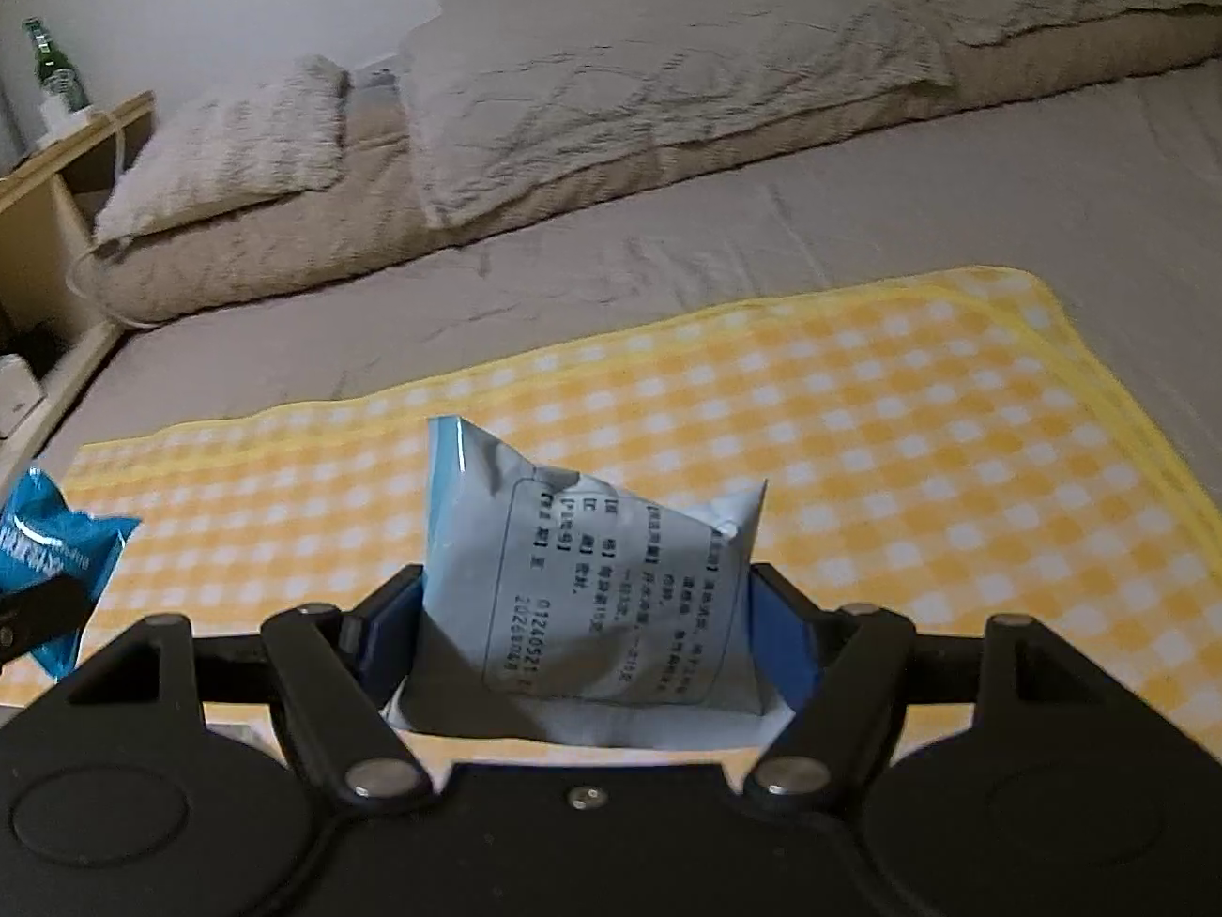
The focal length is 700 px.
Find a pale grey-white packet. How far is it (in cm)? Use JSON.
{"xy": [588, 579], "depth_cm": 11.7}
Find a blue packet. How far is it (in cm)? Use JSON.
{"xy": [49, 551], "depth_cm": 18.5}
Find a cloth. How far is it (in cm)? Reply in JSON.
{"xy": [908, 438], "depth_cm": 41.3}
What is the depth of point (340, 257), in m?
0.807
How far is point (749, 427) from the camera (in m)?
0.458
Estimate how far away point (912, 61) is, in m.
0.744
